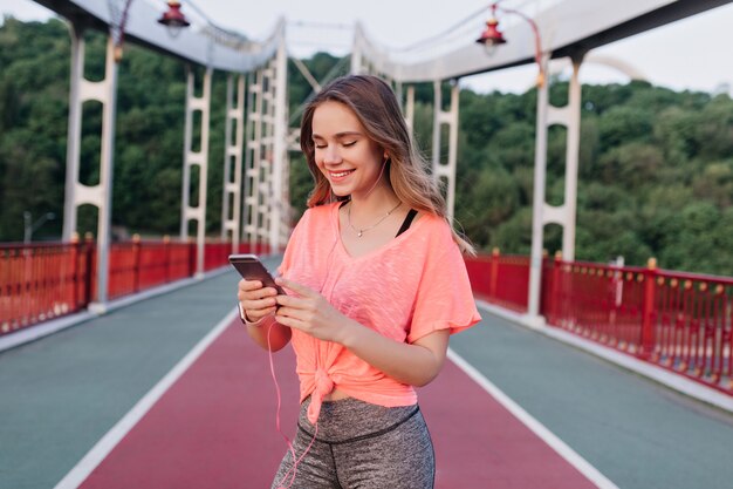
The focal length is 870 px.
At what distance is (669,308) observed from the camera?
8.23m

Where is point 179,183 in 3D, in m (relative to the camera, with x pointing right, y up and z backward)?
(-16.05, 5.23, -75.06)

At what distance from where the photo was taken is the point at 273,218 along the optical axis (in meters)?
52.7

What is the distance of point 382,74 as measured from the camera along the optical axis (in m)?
40.8

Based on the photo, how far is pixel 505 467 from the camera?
15.4ft

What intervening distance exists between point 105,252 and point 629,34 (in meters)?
8.35

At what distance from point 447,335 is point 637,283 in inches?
308

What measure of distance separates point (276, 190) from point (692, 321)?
152 ft

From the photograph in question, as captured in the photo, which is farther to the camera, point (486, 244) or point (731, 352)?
point (486, 244)

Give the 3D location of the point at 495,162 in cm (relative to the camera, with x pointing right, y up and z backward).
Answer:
(840, 532, -5669)

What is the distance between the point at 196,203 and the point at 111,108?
60.8m

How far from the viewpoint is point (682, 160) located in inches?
1971

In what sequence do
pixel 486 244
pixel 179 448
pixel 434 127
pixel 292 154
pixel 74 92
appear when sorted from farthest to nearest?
pixel 292 154 → pixel 486 244 → pixel 434 127 → pixel 74 92 → pixel 179 448

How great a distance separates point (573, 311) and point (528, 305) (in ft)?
6.43

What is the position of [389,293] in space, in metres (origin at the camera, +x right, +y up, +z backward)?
(0.05, -0.10, -1.73)

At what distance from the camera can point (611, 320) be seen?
32.5 ft

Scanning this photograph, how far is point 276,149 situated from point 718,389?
1855 inches

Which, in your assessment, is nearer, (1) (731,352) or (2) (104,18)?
(1) (731,352)

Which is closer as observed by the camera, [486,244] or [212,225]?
[486,244]

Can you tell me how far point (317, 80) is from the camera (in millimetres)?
75125

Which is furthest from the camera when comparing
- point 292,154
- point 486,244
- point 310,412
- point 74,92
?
point 292,154

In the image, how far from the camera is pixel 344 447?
1701mm

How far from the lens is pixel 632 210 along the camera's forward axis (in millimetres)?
50375
